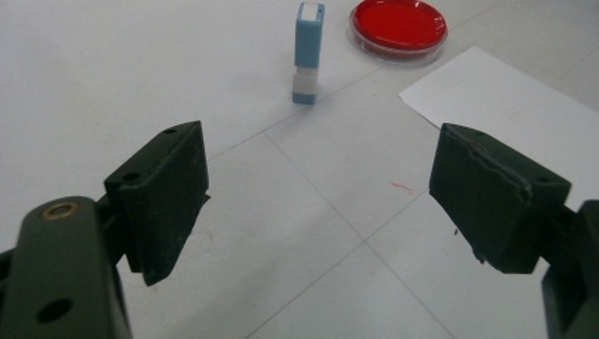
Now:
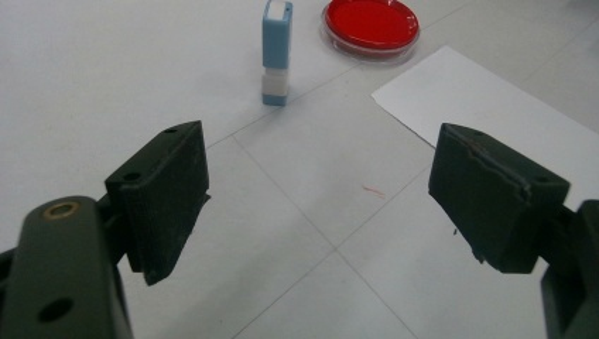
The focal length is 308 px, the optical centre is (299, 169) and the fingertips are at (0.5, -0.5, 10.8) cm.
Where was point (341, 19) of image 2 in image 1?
[368, 20]
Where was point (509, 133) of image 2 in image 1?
[540, 133]
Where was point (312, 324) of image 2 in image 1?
[342, 311]
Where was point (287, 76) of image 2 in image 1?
[317, 76]
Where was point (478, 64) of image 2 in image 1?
[507, 64]
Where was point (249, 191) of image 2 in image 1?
[280, 184]
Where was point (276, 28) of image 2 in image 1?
[309, 29]
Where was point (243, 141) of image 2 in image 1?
[275, 138]
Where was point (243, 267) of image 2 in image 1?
[275, 256]
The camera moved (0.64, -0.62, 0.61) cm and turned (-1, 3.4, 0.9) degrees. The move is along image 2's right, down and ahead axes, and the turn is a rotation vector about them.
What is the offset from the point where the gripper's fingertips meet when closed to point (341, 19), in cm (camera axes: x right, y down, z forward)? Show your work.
Match in image 1: (368, 20)
Lens distortion: small
Corrected for the turn = (368, 20) rotated by (1, -3.4, -0.9) degrees = (347, 14)
Disparity in x = 347 - 341 = 6 px, too small to triangulate
Depth ≈ 24.4 cm
Right of the camera = (x - centre x) × depth / focal length = (341 - 299) × 24.4 / 308 = 3.3 cm
Down from the camera = (y - centre y) × depth / focal length = (19 - 169) × 24.4 / 308 = -11.9 cm
From the fingertips = (right, down, depth) - fingertips = (3.3, -11.9, 24.4) - (0.5, -0.5, 10.8) = (2.8, -11.4, 13.6) cm
Between the fingers? no
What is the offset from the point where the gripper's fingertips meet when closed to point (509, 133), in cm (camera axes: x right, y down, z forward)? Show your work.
Match in image 1: (540, 133)
Lens distortion: small
Corrected for the turn = (540, 133) rotated by (1, -3.4, -0.9) degrees = (512, 126)
Disparity in y = 126 - 133 = -7 px, too small to triangulate
Depth ≈ 20.8 cm
Right of the camera = (x - centre x) × depth / focal length = (509 - 299) × 20.8 / 308 = 14.2 cm
Down from the camera = (y - centre y) × depth / focal length = (133 - 169) × 20.8 / 308 = -2.4 cm
From the fingertips = (right, down, depth) - fingertips = (14.2, -2.4, 20.8) - (0.5, -0.5, 10.8) = (13.7, -1.9, 10.0) cm
Between the fingers? no
